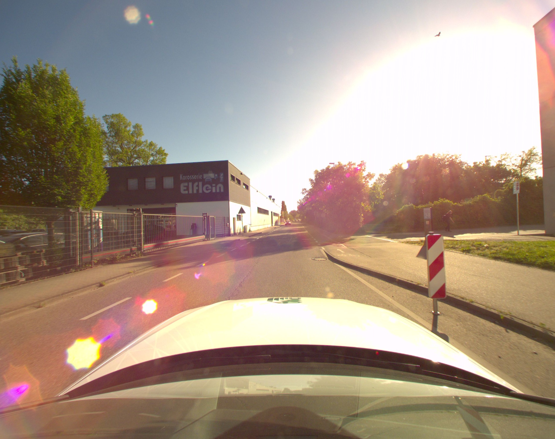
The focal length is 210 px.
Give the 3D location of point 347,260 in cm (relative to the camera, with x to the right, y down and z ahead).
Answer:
(240, 150, 757)

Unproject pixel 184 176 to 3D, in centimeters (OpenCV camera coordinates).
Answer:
(-1076, -463, 2315)

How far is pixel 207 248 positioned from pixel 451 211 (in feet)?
64.9

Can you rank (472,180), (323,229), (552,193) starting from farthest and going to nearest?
(472,180) > (323,229) > (552,193)

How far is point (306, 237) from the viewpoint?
19717mm

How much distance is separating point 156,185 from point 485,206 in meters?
34.3

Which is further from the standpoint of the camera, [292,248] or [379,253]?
[292,248]

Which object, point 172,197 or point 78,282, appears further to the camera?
point 172,197

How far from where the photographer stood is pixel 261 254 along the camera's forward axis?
9.61m

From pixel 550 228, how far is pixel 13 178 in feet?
76.8

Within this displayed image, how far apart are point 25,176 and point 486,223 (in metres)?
31.0

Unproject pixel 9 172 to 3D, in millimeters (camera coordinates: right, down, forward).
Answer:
(-7945, -1314, 6080)

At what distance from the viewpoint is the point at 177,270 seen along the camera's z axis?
710 cm

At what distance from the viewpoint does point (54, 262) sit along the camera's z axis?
635cm

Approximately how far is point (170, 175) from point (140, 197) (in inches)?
168

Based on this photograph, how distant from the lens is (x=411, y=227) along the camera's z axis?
20.5 meters

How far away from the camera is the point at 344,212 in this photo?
2225 centimetres

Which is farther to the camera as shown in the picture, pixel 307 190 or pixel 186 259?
pixel 307 190

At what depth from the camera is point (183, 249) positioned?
12.4 m

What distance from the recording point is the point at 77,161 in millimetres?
7329

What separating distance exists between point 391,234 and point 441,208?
614 centimetres

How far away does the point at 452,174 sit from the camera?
47.0 m

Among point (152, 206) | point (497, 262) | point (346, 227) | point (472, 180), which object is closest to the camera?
point (497, 262)
